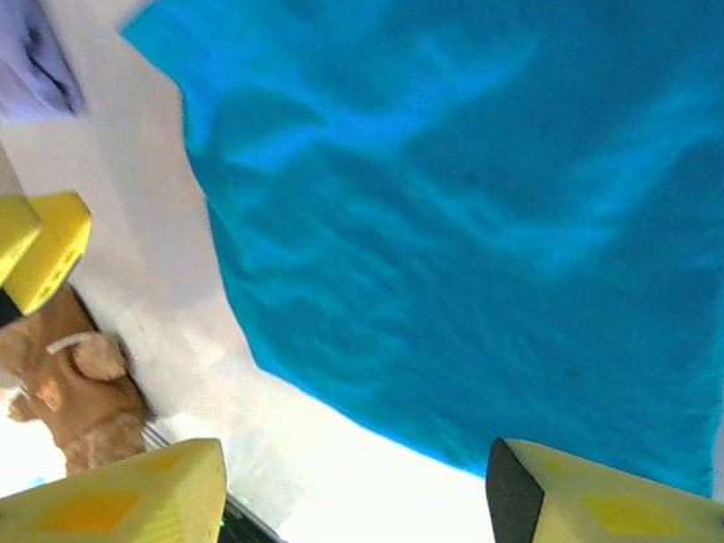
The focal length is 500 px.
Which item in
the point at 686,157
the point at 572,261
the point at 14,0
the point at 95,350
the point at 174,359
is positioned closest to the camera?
the point at 686,157

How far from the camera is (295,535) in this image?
17.39 inches

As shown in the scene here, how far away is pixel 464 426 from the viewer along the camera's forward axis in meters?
0.192

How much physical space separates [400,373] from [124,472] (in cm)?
14.0

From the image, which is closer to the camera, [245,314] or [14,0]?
[245,314]

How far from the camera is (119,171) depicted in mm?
352

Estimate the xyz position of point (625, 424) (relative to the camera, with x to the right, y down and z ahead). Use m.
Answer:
(0.081, 0.047, 0.154)

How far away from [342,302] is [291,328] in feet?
0.148

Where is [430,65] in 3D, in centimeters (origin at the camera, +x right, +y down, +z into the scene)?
(1.9, -5.7, 14.1)

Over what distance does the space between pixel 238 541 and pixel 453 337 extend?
18.57 inches

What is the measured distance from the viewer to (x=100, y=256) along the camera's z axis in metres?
0.469

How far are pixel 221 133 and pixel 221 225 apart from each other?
0.053m

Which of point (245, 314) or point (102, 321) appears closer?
point (245, 314)

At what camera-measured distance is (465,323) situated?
178mm

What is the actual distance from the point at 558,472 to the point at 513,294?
9.1 cm

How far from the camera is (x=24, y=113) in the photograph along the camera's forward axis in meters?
0.374

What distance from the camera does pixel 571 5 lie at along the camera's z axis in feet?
0.389

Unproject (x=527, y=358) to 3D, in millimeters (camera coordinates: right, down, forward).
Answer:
(56, 29, 168)

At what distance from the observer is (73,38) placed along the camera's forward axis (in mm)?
311

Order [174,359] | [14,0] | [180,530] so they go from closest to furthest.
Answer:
[180,530] → [14,0] → [174,359]

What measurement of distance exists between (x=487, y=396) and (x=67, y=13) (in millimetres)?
324

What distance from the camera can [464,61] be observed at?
0.135 metres
